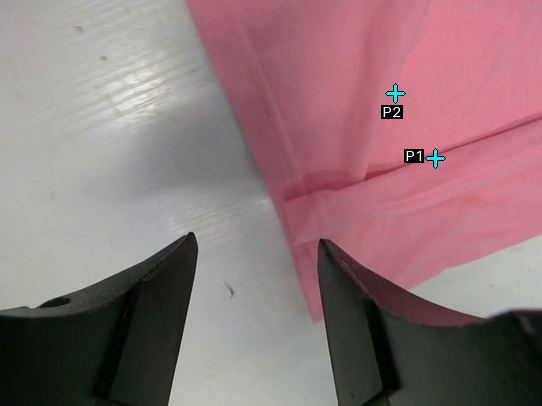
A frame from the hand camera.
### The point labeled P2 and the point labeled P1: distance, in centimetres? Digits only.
5.2

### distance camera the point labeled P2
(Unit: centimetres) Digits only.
19.1

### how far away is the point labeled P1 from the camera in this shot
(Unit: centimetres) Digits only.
21.1

